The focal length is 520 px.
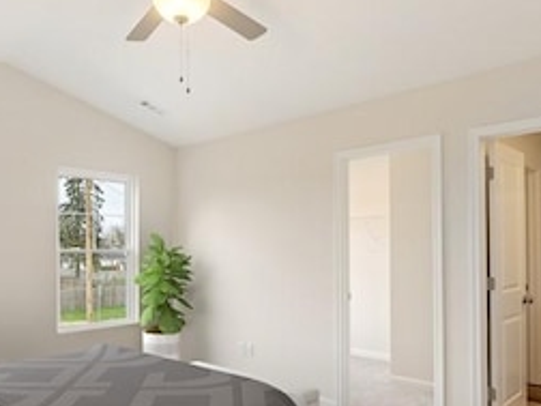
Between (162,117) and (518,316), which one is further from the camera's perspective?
(162,117)

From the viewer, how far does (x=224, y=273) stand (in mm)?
5144

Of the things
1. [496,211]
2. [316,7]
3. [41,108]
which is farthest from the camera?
[41,108]

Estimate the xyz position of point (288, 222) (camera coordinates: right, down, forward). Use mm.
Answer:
(125, 192, 4678)

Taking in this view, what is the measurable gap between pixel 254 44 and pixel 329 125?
109cm

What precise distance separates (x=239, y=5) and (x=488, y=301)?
8.25 feet

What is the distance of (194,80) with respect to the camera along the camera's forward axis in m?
4.22

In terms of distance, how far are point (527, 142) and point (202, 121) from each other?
299cm

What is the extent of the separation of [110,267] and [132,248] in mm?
317

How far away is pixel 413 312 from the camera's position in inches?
212

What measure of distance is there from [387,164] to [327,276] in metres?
2.35

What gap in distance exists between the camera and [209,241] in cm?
530

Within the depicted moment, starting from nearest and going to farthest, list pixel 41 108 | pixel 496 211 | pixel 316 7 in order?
pixel 316 7
pixel 496 211
pixel 41 108

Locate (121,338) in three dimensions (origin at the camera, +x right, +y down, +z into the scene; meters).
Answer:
(-1.52, 1.37, 5.01)

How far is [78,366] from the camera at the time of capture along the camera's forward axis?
9.49 ft

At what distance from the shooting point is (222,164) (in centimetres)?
523

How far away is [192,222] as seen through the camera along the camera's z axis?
548 centimetres

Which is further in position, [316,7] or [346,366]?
[346,366]

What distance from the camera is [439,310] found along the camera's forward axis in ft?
12.4

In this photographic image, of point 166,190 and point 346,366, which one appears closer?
point 346,366

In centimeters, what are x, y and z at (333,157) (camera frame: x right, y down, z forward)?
(48, -34, 440)

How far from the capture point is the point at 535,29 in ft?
10.6

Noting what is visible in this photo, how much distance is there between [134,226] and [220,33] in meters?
2.40
